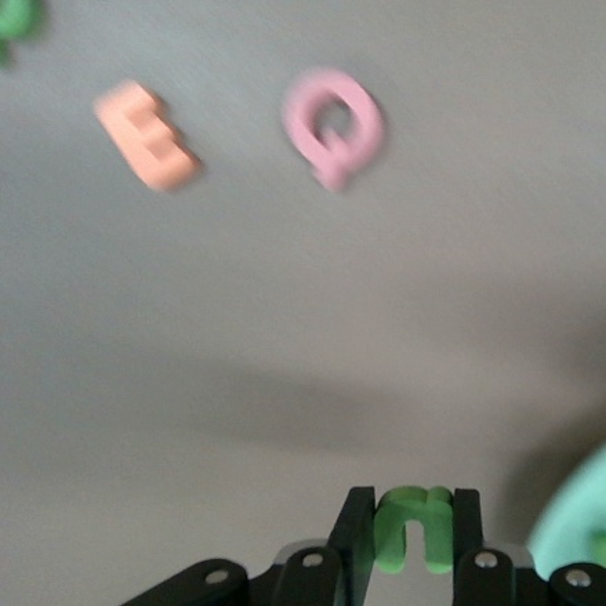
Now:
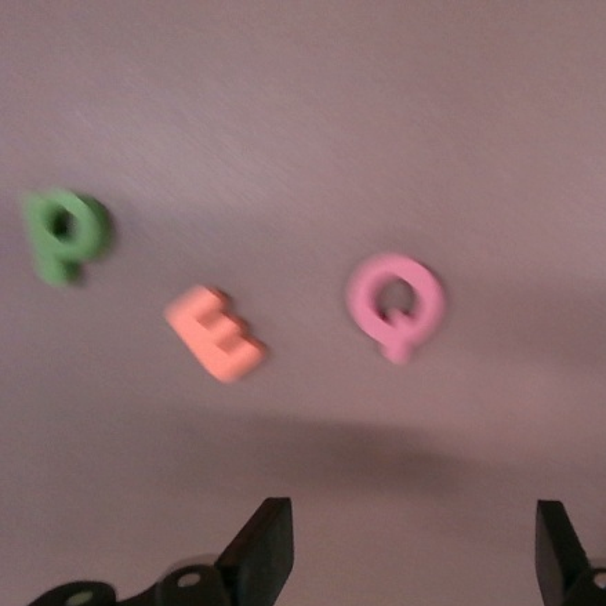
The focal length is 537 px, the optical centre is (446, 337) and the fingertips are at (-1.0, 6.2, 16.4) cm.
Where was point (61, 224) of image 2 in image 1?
out of view
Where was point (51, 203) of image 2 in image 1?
out of view
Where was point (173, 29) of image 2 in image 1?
out of view
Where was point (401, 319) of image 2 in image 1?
[336, 143]
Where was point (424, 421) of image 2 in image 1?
[353, 254]
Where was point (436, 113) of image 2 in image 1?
out of view
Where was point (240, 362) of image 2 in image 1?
[171, 171]
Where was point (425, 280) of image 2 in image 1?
[363, 102]
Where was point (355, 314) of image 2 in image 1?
[291, 131]
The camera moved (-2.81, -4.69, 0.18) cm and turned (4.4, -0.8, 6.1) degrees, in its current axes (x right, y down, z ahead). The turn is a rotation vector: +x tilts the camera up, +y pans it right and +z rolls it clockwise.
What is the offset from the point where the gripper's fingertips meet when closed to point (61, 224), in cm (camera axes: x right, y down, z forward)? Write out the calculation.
Match in image 1: out of view, so can't triangulate
Depth by eye ≈ 19.7 cm
Right of the camera ≈ -14.3 cm
Down from the camera ≈ -4.2 cm
Offset = (right, down, depth) - fingertips = (-14.3, -4.2, 19.7) - (-1.0, 6.2, 16.4) = (-13.3, -10.4, 3.3) cm
Between the fingers? no
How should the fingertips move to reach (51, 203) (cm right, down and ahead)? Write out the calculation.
Match in image 1: out of view, so can't triangulate
Depth by eye ≈ 19.2 cm
Right of the camera ≈ -14.3 cm
Down from the camera ≈ -4.8 cm
Offset = (right, down, depth) - fingertips = (-14.3, -4.8, 19.2) - (-1.0, 6.2, 16.4) = (-13.3, -11.0, 2.8) cm
Between the fingers? no
